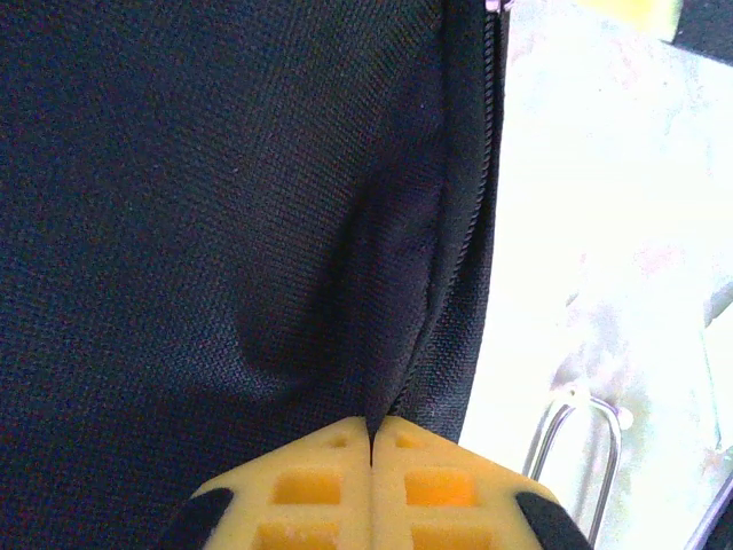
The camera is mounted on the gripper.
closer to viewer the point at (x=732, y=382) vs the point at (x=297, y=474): The point at (x=297, y=474).
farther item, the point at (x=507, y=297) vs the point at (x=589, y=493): The point at (x=589, y=493).
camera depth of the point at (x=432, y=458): 7.3 cm.
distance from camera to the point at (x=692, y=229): 29.9 cm.
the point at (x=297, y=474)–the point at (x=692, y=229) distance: 32.9 cm.
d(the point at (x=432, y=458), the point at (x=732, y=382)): 35.0 cm.
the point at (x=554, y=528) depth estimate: 5.6 cm.
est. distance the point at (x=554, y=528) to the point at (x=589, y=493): 23.2 cm.
